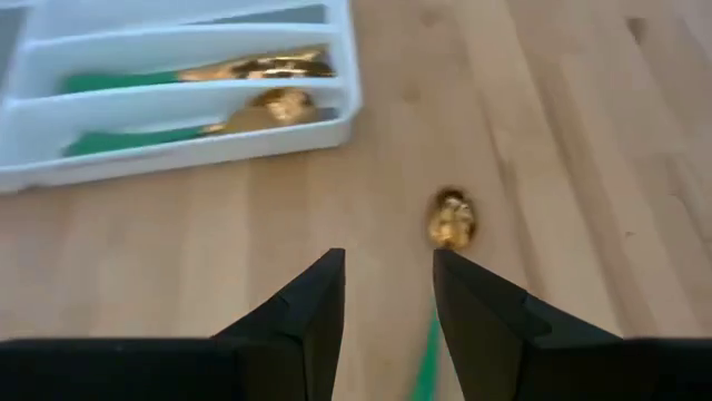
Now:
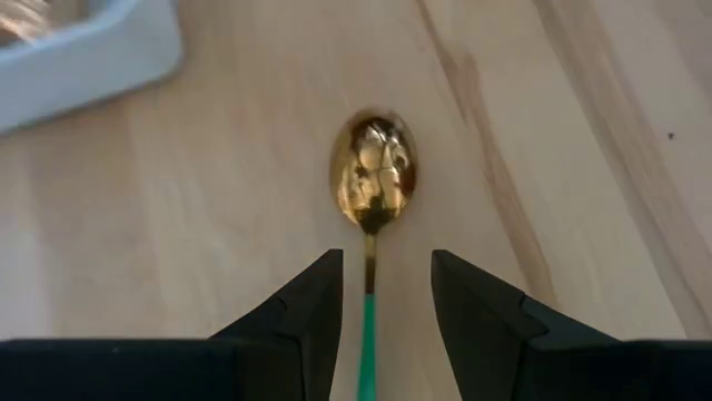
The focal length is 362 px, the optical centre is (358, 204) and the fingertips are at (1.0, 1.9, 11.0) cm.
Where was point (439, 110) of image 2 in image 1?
[493, 195]
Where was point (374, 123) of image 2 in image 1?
[453, 194]
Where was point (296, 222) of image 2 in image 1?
[401, 246]
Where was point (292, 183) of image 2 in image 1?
[401, 222]
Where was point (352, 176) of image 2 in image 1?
[439, 223]
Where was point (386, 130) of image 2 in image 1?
[460, 200]
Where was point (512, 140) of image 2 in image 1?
[534, 220]
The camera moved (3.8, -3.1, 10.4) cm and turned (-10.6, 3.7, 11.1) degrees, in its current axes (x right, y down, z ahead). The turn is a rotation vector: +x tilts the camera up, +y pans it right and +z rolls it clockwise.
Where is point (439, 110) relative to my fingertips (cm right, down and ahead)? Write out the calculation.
Match in image 1: (493, 195)
Lens distortion: small
Without the rotation = (493, 195) rotated by (10.6, -3.7, -11.1) degrees = (460, 104)
Parallax in x = 460 − 439 = 21 px
Pixels from centre = 460 − 358 = 102 px
Depth = (focal length × move right − pixels from centre × move ahead) / parallax = (362 × 3.8 − 102 × 10.4) / 21 = (1375.6 − 1060.8) / 21 = 314.8 / 21 = 15.0 cm
Right of the camera = (x − centre x) × depth / focal length = (439 − 358) × 15.0 / 362 = 3.4 cm
Down from the camera = (y − centre y) × depth / focal length = (110 − 204) × 15.0 / 362 = -3.9 cm
From the fingertips = (right, down, depth) − fingertips = (3.4, -3.9, 15.0) − (1.0, 1.9, 11.0) = (2.4, -5.8, 4.0) cm
Between the fingers? no
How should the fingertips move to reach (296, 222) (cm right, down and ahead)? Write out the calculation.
Match in image 1: (401, 246)
Lens distortion: small
Without the rotation = (401, 246) rotated by (10.6, -3.7, -11.1) degrees = (378, 172)
Parallax in x = 378 − 296 = 82 px
Pixels from centre = 378 − 358 = 20 px
Depth = (focal length × move right − pixels from centre × move ahead) / parallax = (362 × 3.8 − 20 × 10.4) / 82 = (1375.6 − 208) / 82 = 1167.6 / 82 = 14.2 cm
Right of the camera = (x − centre x) × depth / focal length = (296 − 358) × 14.2 / 362 = -2.4 cm
Down from the camera = (y − centre y) × depth / focal length = (222 − 204) × 14.2 / 362 = 0.7 cm
From the fingertips = (right, down, depth) − fingertips = (-2.4, 0.7, 14.2) − (1.0, 1.9, 11.0) = (-3.4, -1.2, 3.2) cm
Between the fingers? no
